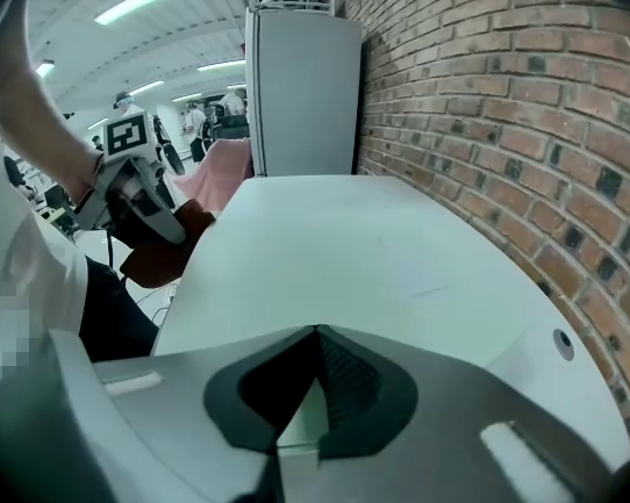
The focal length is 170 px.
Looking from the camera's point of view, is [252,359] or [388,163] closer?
[252,359]

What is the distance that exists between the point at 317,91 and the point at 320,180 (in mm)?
526

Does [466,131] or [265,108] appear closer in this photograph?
[466,131]

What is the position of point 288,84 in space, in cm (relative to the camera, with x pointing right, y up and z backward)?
(-12.8, 78.0, -61.3)

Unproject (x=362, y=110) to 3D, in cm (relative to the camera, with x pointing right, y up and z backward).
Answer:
(26.8, 80.3, -80.6)

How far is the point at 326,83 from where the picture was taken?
634mm

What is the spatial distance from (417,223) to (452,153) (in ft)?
0.86

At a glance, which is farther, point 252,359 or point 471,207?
point 471,207

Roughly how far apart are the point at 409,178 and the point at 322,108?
559mm

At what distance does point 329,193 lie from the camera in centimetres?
48.5

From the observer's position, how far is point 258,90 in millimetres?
604

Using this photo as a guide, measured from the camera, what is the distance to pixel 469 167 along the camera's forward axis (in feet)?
1.09

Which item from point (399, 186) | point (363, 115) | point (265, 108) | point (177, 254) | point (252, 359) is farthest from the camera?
point (363, 115)

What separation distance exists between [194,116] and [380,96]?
3.22 m

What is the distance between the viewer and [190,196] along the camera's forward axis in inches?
49.73

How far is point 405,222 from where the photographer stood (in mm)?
354

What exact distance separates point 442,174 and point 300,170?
0.69m

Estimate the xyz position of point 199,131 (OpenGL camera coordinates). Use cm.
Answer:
(-202.9, 205.0, -233.0)

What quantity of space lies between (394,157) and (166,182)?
8.869ft

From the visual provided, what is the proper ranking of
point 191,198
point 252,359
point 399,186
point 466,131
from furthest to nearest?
point 191,198
point 399,186
point 466,131
point 252,359

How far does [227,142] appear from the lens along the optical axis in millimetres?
1001

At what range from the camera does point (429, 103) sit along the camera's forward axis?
0.39 meters

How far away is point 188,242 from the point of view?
0.21 metres
